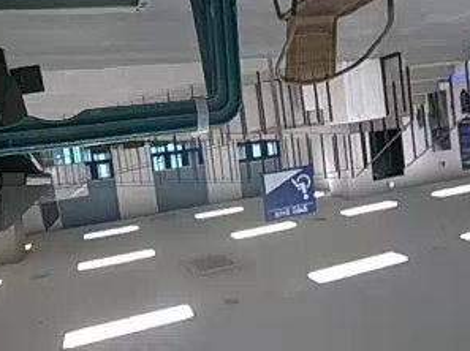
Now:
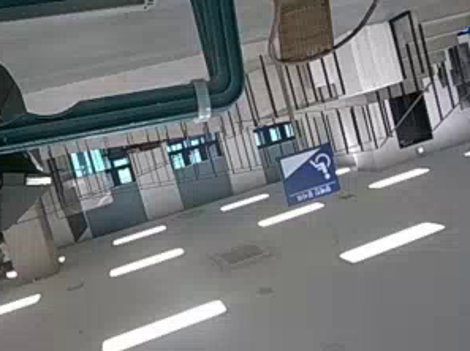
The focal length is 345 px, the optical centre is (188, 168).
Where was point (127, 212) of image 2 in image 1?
[100, 207]
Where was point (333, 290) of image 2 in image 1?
[298, 307]
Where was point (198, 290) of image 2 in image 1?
[166, 293]
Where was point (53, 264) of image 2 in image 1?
[18, 251]
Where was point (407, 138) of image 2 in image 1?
[381, 171]
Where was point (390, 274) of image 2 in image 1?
[353, 297]
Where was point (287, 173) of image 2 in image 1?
[268, 188]
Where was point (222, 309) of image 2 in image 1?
[189, 314]
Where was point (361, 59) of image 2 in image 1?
[351, 90]
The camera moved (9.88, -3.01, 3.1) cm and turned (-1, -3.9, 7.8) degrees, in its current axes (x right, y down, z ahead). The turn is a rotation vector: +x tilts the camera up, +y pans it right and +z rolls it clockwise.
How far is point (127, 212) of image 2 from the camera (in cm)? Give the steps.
In image 1: (100, 207)
Lens distortion: small
With the camera's turn undone = (100, 207) rotated by (1, 3.9, -7.8) degrees = (130, 210)
Shift in x = 130 - 127 = 3 px, too small to triangulate
Depth ≈ 794.3 cm
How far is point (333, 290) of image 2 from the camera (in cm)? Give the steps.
In image 1: (298, 307)
Lens distortion: small
With the camera's turn undone = (298, 307) rotated by (1, 3.9, -7.8) degrees = (342, 286)
Shift in x = 342 - 333 = 9 px, too small to triangulate
Depth ≈ 316.1 cm
